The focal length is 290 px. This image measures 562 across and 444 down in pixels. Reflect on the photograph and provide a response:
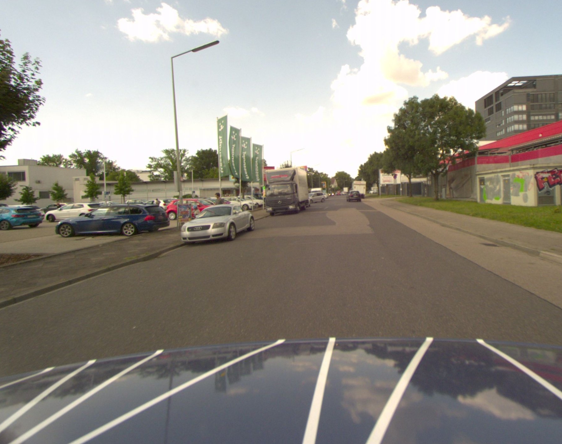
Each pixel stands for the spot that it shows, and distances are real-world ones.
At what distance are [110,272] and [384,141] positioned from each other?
26336 millimetres

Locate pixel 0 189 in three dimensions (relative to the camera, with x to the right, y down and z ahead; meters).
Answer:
(-32.09, -4.22, 40.24)

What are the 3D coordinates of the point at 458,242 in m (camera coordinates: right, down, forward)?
(6.24, 0.73, 9.21)

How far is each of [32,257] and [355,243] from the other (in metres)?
10.6

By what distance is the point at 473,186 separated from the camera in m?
23.8

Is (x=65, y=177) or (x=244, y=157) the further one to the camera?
(x=65, y=177)

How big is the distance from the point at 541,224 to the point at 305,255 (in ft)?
31.4

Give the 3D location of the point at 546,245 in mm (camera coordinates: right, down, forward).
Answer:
(7748, 730, 7216)

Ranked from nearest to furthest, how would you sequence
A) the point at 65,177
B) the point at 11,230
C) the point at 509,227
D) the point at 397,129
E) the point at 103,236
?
the point at 509,227
the point at 103,236
the point at 11,230
the point at 397,129
the point at 65,177

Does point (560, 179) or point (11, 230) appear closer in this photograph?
point (560, 179)

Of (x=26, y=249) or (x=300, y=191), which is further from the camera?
(x=300, y=191)

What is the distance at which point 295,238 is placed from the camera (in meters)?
10.9

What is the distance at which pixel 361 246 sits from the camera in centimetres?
883

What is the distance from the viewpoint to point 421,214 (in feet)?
60.2

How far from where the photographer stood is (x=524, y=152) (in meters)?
20.4

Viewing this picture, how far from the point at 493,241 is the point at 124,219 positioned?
14649 mm

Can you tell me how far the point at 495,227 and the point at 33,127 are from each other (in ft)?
55.8

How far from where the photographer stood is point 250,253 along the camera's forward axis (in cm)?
892

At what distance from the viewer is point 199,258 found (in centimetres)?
909

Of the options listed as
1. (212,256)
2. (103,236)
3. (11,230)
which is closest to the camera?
(212,256)

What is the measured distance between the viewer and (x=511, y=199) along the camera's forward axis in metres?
18.0

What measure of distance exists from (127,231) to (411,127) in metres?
22.5

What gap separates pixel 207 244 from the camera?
34.4ft
